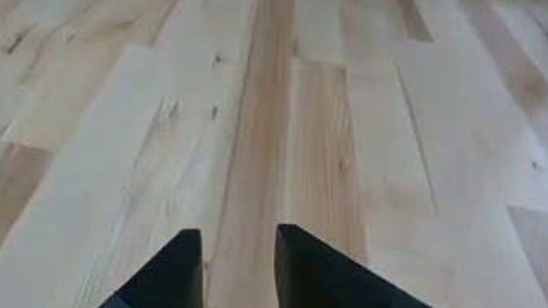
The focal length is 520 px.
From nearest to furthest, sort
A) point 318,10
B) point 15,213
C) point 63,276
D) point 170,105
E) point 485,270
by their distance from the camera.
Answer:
point 63,276
point 15,213
point 485,270
point 170,105
point 318,10

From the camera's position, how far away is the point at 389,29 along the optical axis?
524 millimetres

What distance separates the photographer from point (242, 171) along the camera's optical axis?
1.016 feet

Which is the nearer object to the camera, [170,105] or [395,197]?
[395,197]

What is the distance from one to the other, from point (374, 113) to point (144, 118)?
0.548ft

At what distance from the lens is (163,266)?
0.269ft

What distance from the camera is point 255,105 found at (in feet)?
1.213

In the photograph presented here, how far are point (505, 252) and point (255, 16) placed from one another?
0.971ft

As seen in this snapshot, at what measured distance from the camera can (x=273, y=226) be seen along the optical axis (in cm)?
27.9

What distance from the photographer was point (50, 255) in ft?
0.758

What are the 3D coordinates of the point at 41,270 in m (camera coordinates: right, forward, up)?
(-0.106, 0.224, -0.053)

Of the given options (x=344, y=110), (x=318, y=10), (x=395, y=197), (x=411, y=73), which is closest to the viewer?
(x=395, y=197)

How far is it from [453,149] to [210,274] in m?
0.207

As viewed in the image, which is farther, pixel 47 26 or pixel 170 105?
pixel 47 26

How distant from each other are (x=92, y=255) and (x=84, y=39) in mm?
222

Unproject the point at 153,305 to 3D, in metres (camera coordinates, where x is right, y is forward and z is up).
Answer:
(-0.016, 0.067, -0.020)

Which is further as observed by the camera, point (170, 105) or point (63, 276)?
point (170, 105)

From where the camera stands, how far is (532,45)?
55.3 cm

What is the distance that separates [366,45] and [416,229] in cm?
22.8

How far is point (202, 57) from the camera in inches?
16.20

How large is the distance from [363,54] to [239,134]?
0.594 feet

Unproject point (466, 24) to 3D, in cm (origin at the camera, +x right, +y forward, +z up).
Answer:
(19.2, 56.8, 13.1)

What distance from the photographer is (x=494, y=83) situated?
46.9 cm
